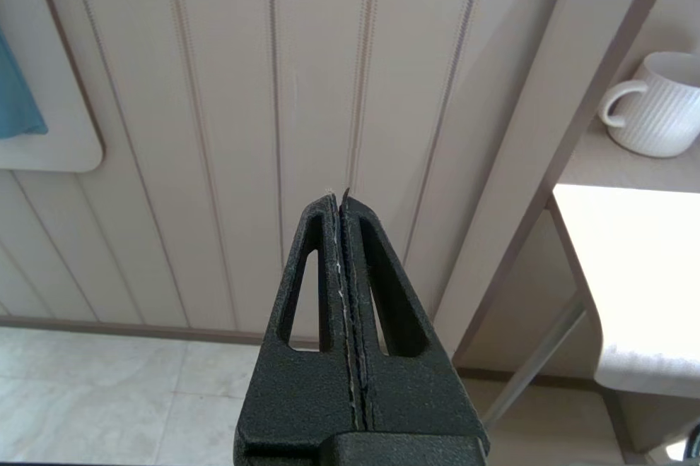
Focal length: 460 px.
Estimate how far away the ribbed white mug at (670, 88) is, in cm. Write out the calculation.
Physical span: about 11.9 cm
Opposite edges: (626, 147), (695, 56)
Span in the image = sqrt((695 - 626)^2 + (147 - 56)^2) = 114 px
Distance = focal length * physical span / span in the image = 460 * 11.9 / 114 = 48.0 cm
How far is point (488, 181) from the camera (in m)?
0.679
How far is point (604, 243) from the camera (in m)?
0.438
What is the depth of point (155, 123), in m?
0.671
